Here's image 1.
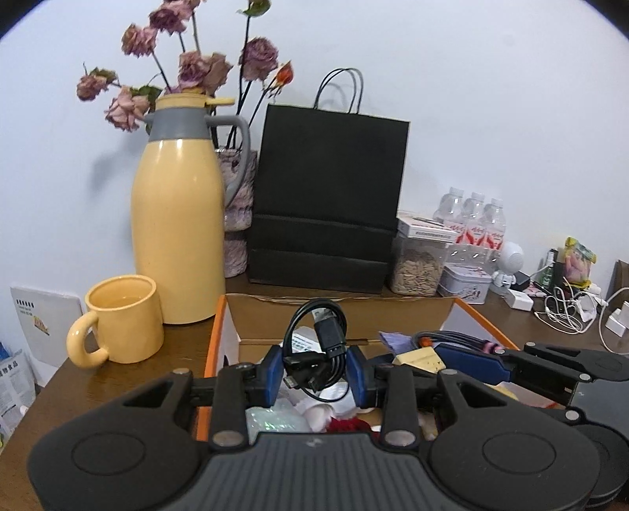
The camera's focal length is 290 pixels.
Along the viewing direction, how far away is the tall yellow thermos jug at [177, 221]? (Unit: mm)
The depth at the tall yellow thermos jug at [177, 221] is 328 millimeters.
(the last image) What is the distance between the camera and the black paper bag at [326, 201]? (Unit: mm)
The camera is separated from the black paper bag at [326, 201] by 491 millimeters.
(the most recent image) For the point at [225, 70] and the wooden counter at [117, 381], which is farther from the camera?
Between the wooden counter at [117, 381] and the point at [225, 70], the one that lies farther from the camera is the point at [225, 70].
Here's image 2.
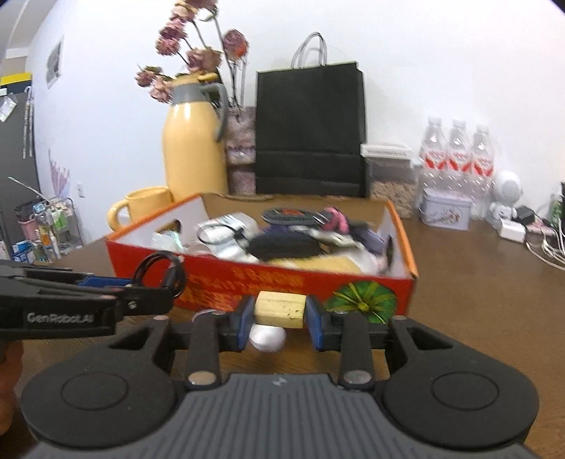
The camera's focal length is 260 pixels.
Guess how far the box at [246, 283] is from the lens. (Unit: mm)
The estimated depth of the box at [246, 283] from the camera is 219 millimeters.
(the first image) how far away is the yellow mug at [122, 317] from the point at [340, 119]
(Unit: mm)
The distance separating the point at [340, 119] and the yellow mug at [122, 317] is roughly 440 millimeters.
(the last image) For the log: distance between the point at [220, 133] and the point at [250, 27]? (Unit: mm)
As the crow flies, the point at [220, 133] to the point at [250, 27] is 408 millimeters.
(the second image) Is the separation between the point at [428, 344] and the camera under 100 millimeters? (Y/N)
Y
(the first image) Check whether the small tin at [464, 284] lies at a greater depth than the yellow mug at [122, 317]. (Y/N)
Y
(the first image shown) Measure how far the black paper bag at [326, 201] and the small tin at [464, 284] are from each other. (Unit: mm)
The 3D distance between the black paper bag at [326, 201] and the small tin at [464, 284] comes to 316 millimeters.
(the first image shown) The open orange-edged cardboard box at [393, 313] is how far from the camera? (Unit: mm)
The distance from the camera to the open orange-edged cardboard box at [393, 313] is 383 millimeters.
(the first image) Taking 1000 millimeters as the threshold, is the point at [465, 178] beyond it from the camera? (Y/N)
N
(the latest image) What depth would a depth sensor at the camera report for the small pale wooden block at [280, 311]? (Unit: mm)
The small pale wooden block at [280, 311] appears at a camera distance of 130 millimeters.
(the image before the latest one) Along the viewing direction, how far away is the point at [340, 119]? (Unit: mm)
The estimated depth of the point at [340, 119] from the camera is 440 millimeters.
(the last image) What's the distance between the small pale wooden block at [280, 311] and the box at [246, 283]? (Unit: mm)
From the small pale wooden block at [280, 311] to the box at [246, 283] it is 93 millimeters.
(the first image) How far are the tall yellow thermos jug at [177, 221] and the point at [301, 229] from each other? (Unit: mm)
As the crow flies, the tall yellow thermos jug at [177, 221] to the point at [301, 229] is 232 millimeters.
